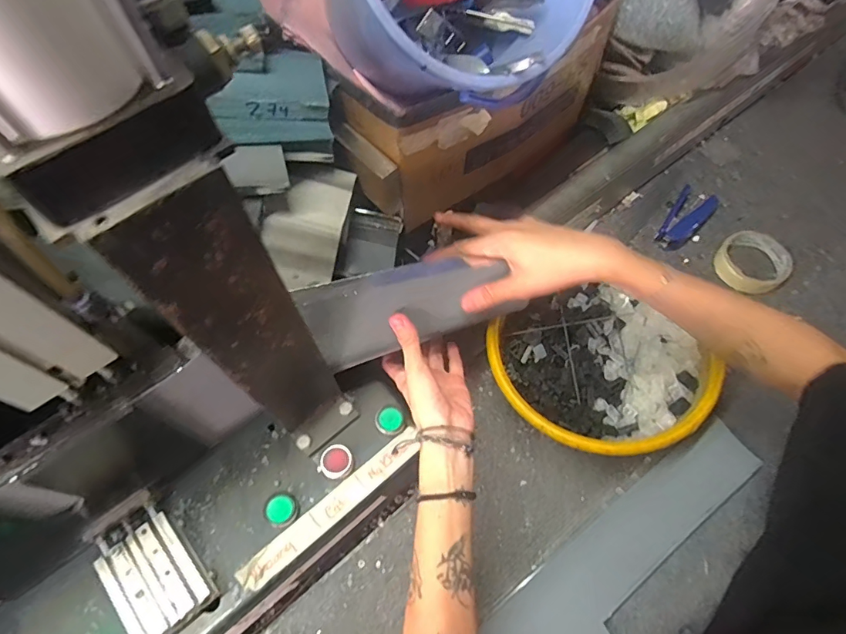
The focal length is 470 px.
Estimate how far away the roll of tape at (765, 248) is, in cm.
63.1
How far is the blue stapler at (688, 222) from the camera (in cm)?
67.3
